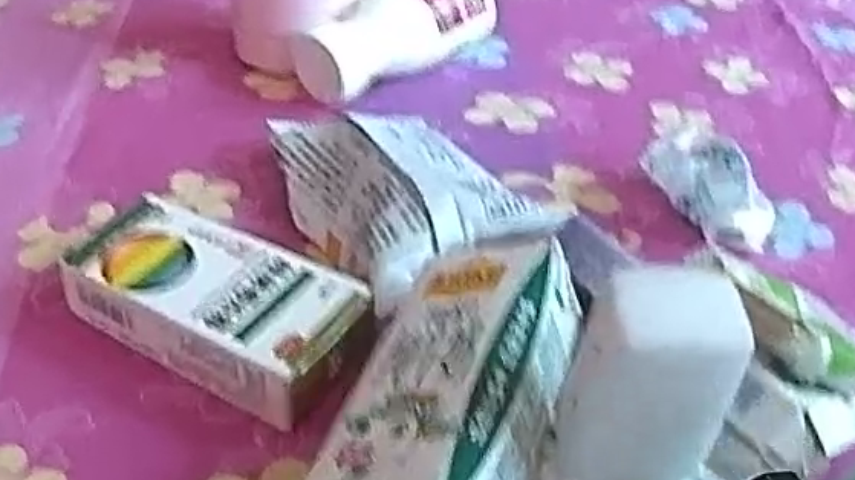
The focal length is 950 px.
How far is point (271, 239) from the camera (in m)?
0.385
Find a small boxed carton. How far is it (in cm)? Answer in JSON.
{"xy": [210, 301], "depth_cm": 31.3}
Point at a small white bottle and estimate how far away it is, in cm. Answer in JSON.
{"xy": [398, 28], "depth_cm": 46.8}
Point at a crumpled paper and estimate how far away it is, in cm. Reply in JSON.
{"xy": [711, 181], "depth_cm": 36.9}
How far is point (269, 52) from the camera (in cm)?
49.0
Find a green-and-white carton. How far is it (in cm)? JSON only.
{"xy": [448, 434], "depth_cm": 23.6}
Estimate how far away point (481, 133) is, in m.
0.447
